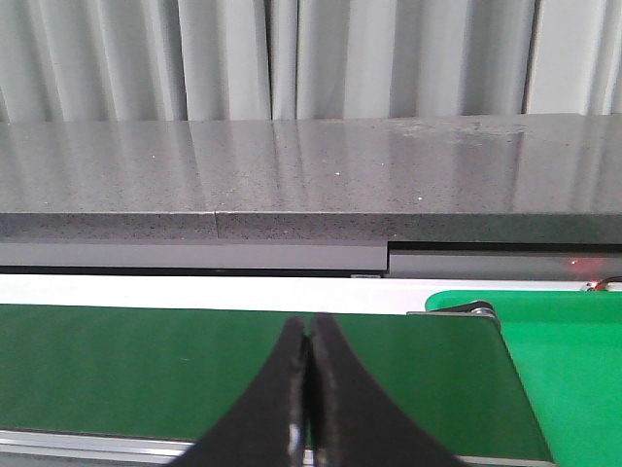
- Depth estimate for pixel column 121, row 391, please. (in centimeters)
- 35.2 centimeters
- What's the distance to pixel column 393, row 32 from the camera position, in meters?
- 1.051 meters
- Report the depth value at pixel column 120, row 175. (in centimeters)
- 77.8 centimeters
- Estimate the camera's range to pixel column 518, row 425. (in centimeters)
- 31.0 centimeters
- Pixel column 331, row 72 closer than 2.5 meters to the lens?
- yep
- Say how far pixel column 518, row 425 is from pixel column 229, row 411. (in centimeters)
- 29.6 centimeters
